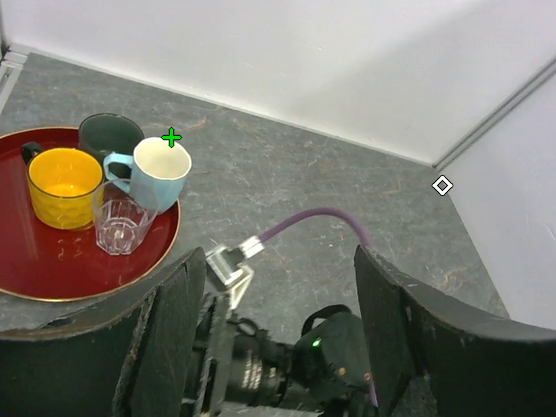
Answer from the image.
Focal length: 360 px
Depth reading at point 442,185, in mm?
1091 mm
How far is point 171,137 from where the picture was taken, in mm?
710 mm
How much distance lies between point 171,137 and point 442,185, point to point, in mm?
822 mm
